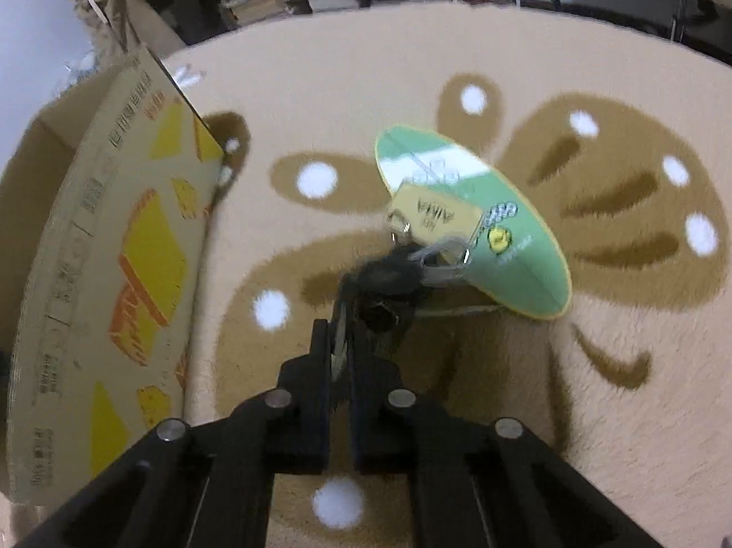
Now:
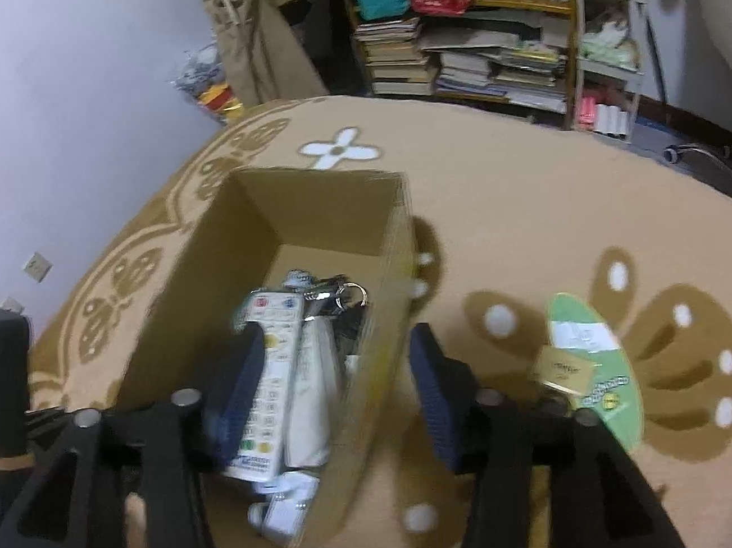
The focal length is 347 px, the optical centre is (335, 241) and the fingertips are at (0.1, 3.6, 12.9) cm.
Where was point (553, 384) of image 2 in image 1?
[419, 236]
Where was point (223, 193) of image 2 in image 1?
[28, 137]
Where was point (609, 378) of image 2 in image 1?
[488, 210]
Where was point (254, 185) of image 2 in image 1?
[54, 120]
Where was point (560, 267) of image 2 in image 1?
[391, 108]
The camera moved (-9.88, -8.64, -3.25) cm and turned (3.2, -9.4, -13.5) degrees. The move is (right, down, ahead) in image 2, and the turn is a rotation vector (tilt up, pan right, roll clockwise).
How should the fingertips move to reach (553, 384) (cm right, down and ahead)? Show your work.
Match in image 1: (419, 236)
Lens distortion: too large to triangulate
Depth ~ 19.4 cm
Right of the camera ~ 15.4 cm
Down from the camera ~ 10.1 cm
Offset = (right, down, depth) - fingertips = (15.4, 10.1, 19.4) - (0.1, 3.6, 12.9) = (15.3, 6.5, 6.5) cm
If I closed now, would that point be between the fingertips? no
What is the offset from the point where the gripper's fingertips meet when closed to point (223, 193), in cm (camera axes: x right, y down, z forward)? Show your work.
Match in image 1: (28, 137)
Lens distortion: too large to triangulate
Depth ~ 26.0 cm
Right of the camera ~ -8.8 cm
Down from the camera ~ -3.8 cm
Offset = (right, down, depth) - fingertips = (-8.8, -3.8, 26.0) - (0.1, 3.6, 12.9) = (-8.9, -7.4, 13.1) cm
If I closed now, would that point be between the fingertips? no
